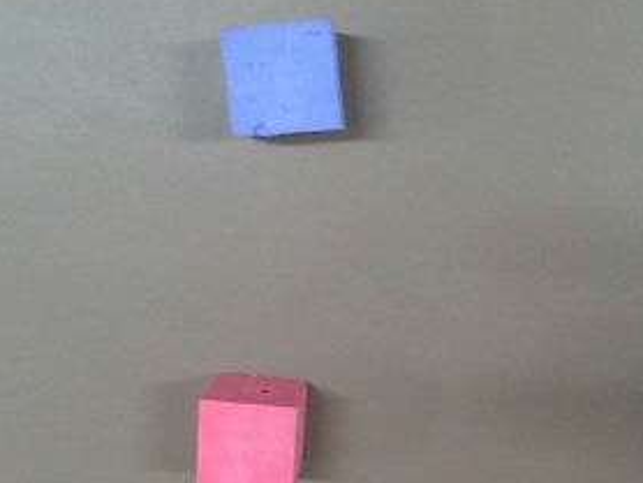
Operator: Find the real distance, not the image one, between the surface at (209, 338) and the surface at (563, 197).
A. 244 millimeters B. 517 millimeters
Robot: A
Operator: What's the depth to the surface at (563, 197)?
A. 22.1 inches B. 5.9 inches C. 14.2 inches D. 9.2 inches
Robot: A
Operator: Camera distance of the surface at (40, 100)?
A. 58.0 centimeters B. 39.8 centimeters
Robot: A
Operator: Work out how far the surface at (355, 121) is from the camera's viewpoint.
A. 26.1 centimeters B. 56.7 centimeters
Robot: B
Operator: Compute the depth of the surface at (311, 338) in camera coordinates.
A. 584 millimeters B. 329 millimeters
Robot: A
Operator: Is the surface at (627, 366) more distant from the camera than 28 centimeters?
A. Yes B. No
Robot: A
